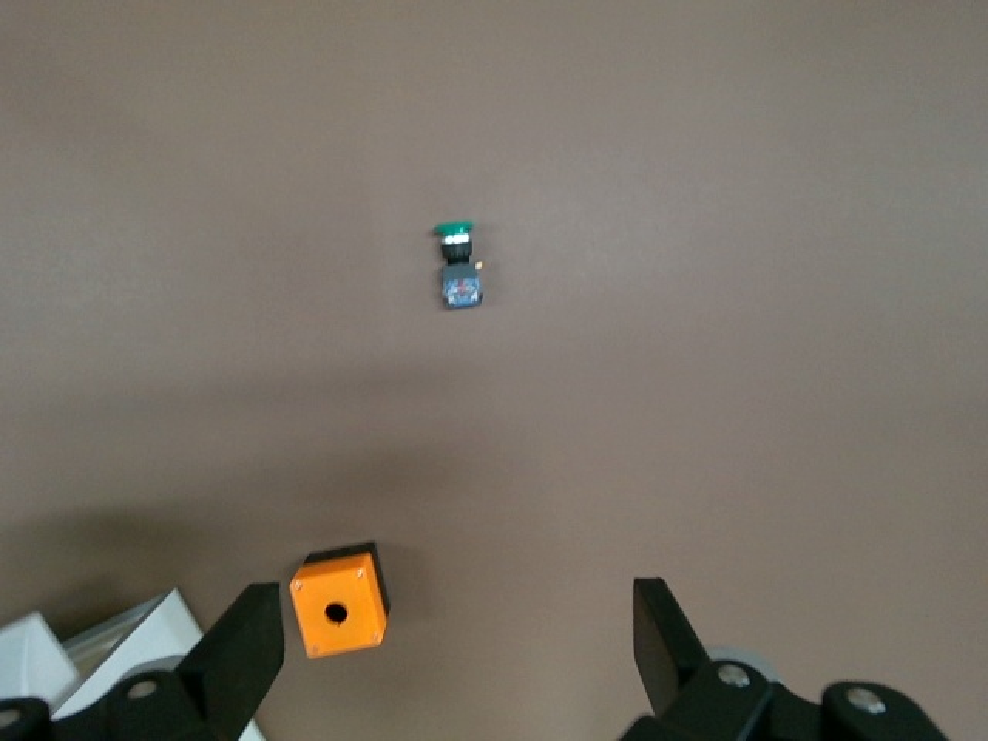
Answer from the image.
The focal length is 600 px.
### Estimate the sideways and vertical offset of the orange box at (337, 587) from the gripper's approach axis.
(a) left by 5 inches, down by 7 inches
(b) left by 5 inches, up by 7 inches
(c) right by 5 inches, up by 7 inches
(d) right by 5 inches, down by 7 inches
a

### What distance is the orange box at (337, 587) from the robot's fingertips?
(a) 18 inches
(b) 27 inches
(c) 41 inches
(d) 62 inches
a

